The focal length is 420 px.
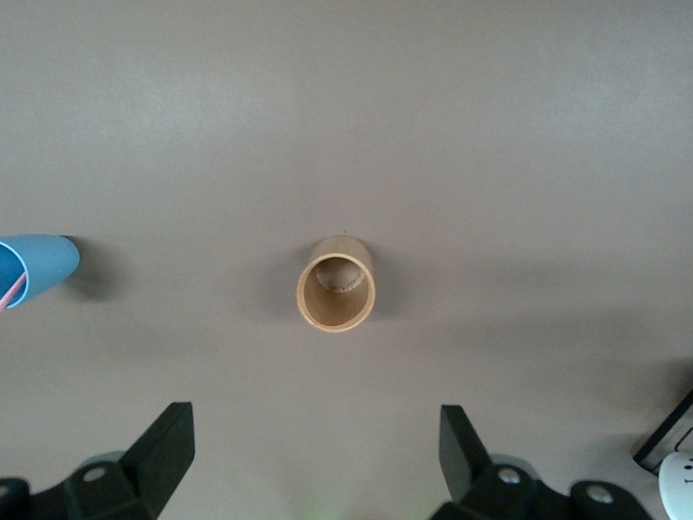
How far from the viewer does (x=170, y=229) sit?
0.54m

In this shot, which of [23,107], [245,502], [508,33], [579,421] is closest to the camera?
[508,33]

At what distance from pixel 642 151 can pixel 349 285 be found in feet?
1.28

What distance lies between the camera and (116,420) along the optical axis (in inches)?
23.63

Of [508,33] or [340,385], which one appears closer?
[508,33]

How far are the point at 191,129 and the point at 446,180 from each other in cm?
31.8

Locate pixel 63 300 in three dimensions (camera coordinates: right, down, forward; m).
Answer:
(-0.387, 0.053, 0.562)

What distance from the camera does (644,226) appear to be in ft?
1.70

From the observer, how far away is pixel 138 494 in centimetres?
11.1

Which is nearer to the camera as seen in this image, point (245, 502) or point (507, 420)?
point (507, 420)

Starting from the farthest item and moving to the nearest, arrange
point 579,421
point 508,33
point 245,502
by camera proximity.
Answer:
point 245,502, point 579,421, point 508,33

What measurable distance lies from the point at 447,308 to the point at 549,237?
15.5cm

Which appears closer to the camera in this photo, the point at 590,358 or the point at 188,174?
the point at 188,174

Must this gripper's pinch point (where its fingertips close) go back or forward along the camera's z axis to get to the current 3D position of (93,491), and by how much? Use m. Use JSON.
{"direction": "back", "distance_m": 0.065}

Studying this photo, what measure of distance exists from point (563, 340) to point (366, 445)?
0.31m

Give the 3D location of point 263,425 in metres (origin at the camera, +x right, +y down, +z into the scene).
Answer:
(-0.122, 0.233, 0.595)

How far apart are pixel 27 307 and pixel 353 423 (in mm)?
475

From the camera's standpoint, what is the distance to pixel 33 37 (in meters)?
0.49

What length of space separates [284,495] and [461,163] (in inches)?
21.09

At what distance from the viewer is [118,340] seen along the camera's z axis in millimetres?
573

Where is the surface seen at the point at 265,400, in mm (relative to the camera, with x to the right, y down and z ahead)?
(-117, 194, 586)

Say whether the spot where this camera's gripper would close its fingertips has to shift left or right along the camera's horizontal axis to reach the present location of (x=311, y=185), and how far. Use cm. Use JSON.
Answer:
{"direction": "left", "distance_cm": 3.6}

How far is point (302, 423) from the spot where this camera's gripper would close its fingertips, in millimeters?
464

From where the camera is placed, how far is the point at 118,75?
49.6cm

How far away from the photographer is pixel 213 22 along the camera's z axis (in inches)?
18.92

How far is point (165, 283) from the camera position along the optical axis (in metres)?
0.55

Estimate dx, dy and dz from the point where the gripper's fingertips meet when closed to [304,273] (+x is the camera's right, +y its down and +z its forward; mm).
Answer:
(-33, -48, 250)
